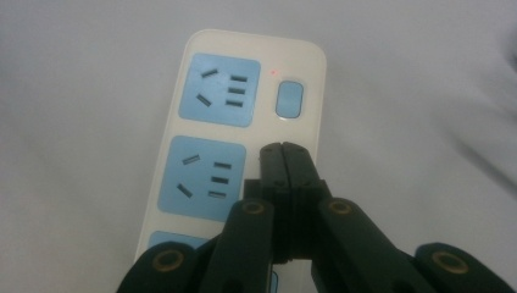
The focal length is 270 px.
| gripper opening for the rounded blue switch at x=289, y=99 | 12 mm |
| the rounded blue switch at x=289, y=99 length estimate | 19 mm |
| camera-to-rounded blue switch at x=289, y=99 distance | 126 mm |
